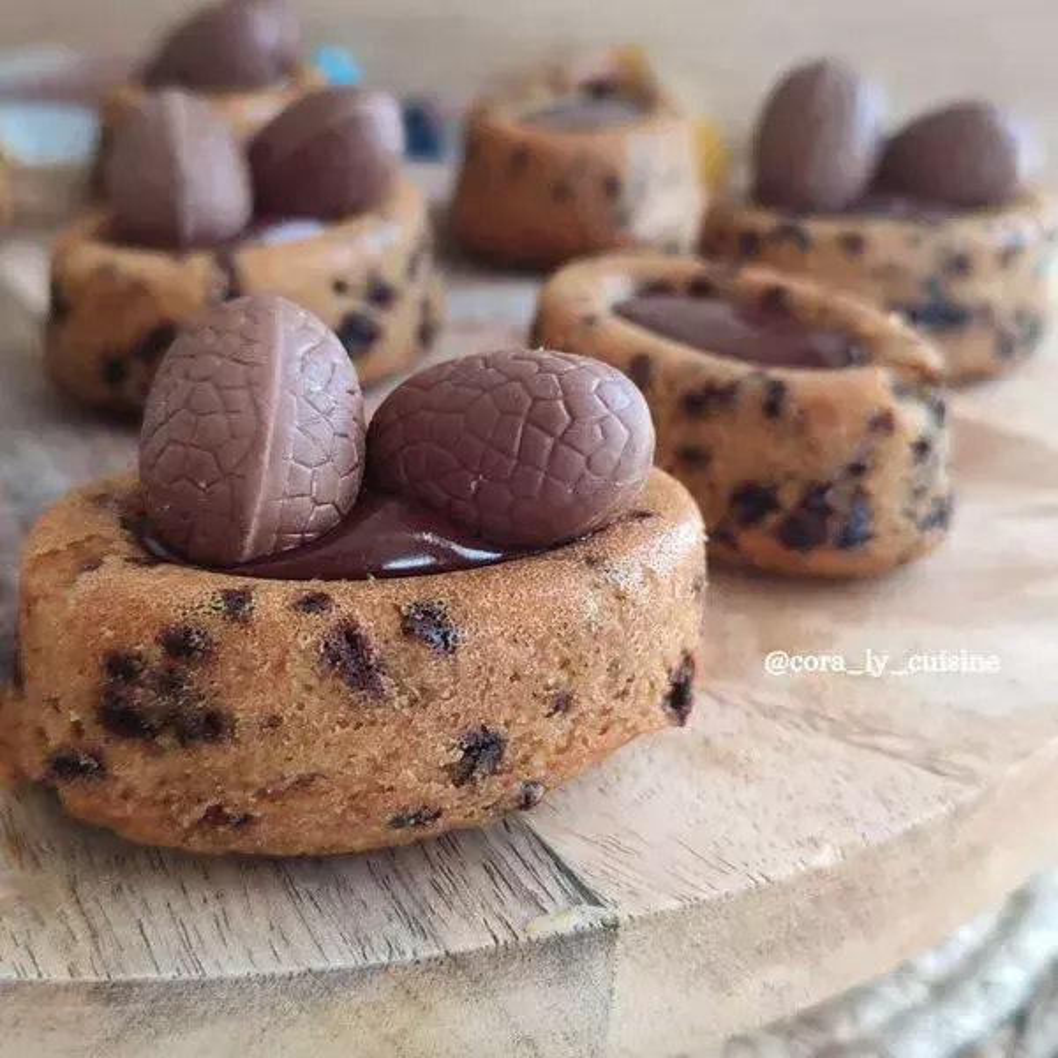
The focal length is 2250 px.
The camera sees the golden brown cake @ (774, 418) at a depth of 30 centimetres.
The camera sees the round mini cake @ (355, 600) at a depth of 24 centimetres.
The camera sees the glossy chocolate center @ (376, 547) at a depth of 25 centimetres.
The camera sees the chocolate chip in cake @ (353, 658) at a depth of 24 centimetres.
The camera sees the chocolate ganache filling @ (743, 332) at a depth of 32 centimetres.
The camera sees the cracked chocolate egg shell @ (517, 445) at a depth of 25 centimetres.
